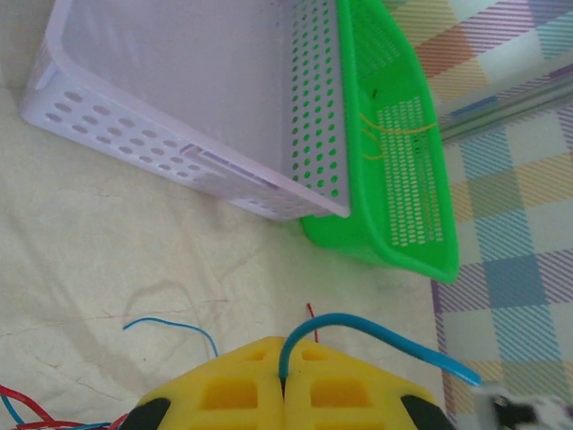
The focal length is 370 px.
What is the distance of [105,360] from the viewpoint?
0.726 feet

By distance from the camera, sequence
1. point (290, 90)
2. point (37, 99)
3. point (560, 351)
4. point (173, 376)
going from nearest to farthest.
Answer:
1. point (37, 99)
2. point (173, 376)
3. point (290, 90)
4. point (560, 351)

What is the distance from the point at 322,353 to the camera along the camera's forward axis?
0.264 ft

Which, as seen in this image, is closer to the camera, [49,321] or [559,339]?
[49,321]

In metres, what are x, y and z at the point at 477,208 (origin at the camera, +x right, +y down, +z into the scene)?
(0.382, -0.012, 0.737)

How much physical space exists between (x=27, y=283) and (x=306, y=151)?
0.27 metres

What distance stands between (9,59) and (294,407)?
0.27 metres

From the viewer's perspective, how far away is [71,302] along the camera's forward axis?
0.705 feet

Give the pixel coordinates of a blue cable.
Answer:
(361, 326)

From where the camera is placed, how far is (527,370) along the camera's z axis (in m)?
0.61

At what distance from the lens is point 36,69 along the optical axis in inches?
7.99

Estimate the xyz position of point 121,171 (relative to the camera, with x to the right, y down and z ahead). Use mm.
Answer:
(-117, -31, 260)

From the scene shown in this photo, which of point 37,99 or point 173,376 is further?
point 173,376

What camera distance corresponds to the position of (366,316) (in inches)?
18.51

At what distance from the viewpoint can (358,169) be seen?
33.2 cm

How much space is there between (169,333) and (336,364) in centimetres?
21.3

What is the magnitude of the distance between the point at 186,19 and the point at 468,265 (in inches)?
25.46

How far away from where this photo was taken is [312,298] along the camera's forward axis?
0.40 metres
